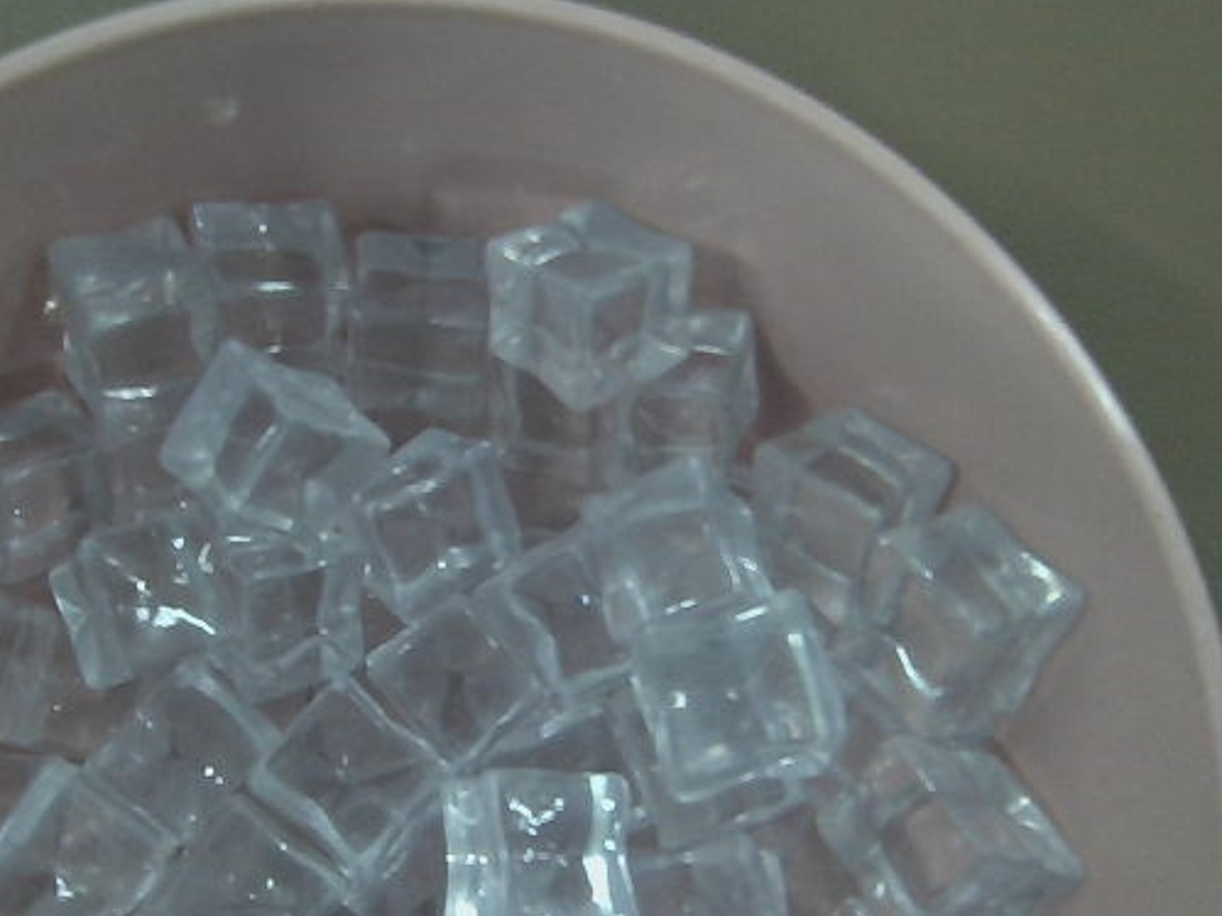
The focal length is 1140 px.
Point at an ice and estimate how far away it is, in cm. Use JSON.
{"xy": [588, 285], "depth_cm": 16.0}
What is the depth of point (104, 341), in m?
0.166
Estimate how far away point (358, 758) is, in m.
0.175
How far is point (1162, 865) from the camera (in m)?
0.144
